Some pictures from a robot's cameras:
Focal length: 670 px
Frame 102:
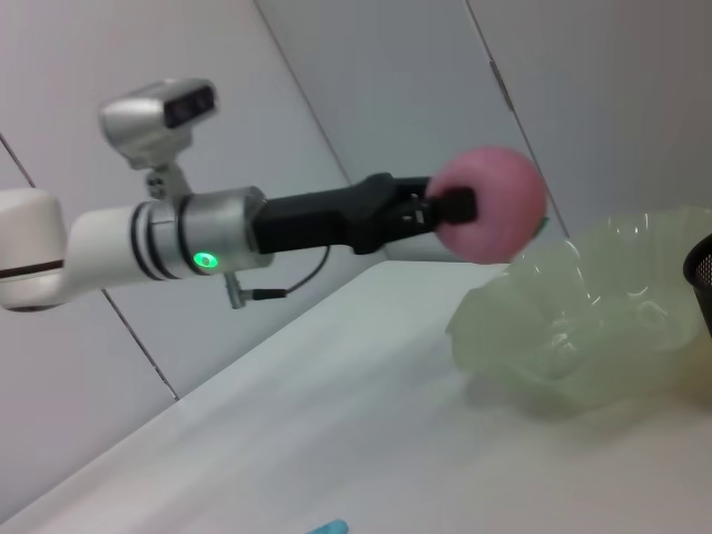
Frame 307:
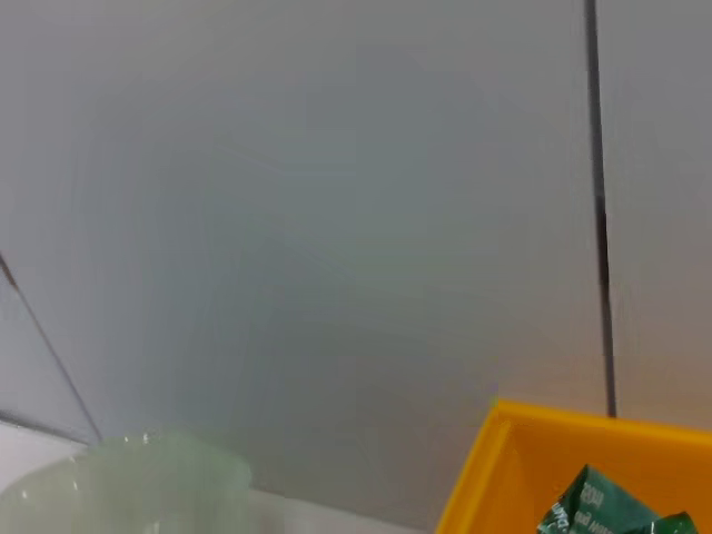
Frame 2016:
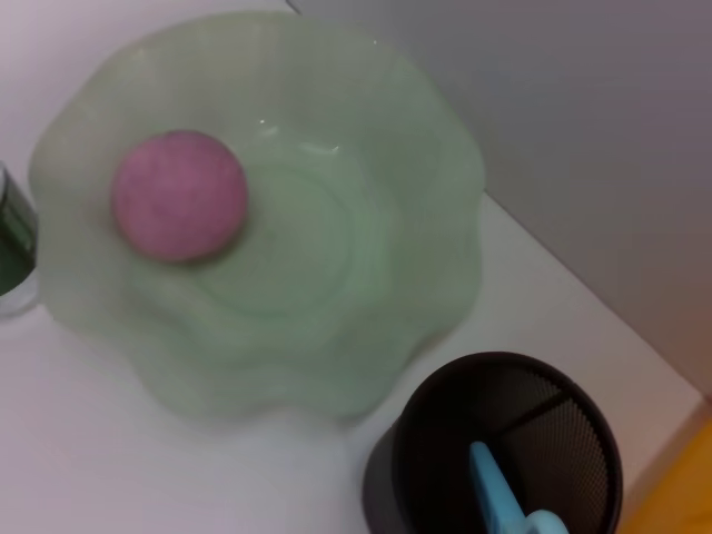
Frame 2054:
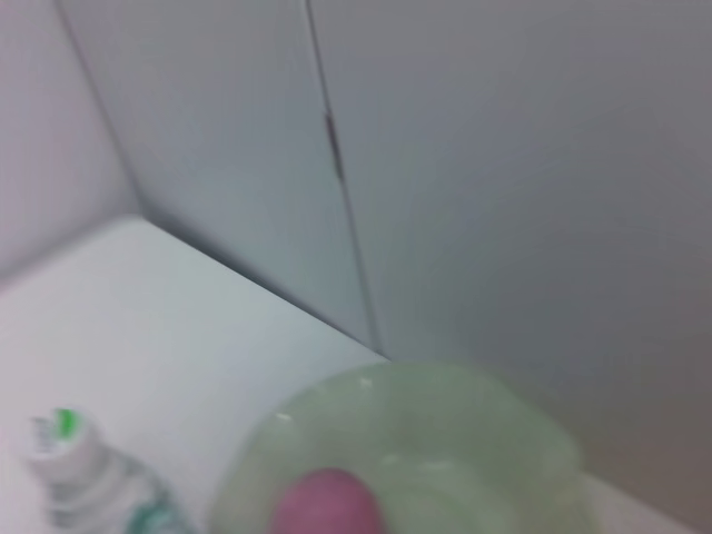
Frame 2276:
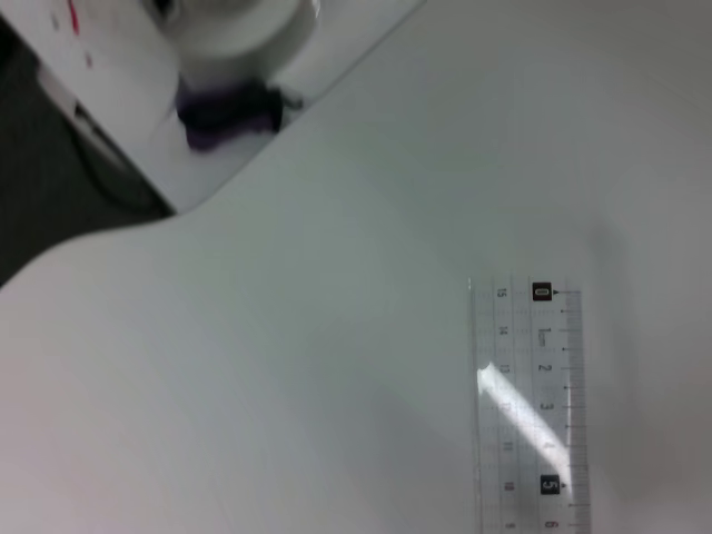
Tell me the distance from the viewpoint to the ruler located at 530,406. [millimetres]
238mm
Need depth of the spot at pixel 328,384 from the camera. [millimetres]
239mm
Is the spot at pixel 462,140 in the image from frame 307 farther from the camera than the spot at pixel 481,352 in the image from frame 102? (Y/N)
N
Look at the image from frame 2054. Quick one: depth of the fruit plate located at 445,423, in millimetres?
442mm
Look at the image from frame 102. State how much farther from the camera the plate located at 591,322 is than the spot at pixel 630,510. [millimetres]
180mm
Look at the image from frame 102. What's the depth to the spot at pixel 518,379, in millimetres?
425mm
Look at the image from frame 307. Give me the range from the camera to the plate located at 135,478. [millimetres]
464mm
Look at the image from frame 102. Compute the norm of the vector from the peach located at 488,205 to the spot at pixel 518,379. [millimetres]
112mm
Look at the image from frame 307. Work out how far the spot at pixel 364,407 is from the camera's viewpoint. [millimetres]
379mm
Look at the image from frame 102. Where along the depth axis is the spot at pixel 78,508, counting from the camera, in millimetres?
694mm
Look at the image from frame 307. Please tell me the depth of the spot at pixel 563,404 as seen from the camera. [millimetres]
317mm
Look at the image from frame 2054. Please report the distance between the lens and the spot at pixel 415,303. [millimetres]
464mm
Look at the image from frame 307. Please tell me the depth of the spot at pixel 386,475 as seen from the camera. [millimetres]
404mm
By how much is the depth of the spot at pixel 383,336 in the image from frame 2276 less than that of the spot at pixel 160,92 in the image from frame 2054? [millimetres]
352mm
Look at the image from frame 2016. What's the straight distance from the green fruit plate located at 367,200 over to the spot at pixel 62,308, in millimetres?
168mm
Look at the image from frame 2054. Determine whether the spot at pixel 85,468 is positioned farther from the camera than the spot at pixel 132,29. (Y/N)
N
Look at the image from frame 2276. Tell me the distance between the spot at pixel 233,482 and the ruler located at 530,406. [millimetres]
107mm
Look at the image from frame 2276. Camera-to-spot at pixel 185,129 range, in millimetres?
795mm
